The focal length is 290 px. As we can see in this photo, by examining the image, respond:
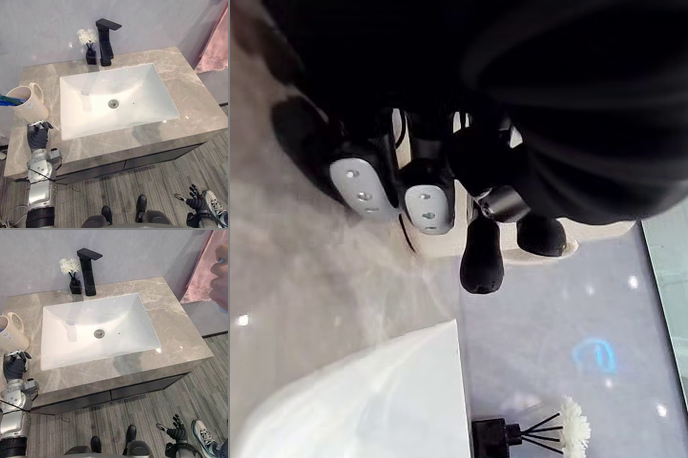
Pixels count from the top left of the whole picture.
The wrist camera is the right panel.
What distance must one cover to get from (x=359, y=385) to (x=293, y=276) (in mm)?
51

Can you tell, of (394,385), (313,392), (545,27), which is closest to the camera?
(545,27)

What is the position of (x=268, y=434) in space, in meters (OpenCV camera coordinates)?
(-0.048, 0.052, 0.074)

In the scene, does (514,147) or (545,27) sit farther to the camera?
(514,147)

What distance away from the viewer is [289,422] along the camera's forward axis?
82mm

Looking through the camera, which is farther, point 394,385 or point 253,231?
point 394,385

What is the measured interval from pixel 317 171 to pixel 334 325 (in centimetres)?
5.5

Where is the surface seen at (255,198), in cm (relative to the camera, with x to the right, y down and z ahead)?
(-5.1, -0.7, 7.6)

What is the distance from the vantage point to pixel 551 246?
0.092 metres

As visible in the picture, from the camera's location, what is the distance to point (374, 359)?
0.125 meters

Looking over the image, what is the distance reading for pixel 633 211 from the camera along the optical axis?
0.076 m

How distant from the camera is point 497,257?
0.105 m

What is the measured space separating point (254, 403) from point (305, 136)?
75 millimetres

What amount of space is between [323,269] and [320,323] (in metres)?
0.018

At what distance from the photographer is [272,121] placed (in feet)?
0.273

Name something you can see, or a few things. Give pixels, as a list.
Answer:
- mug [448, 244]

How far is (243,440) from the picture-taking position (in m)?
0.067

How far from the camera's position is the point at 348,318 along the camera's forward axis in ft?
0.379
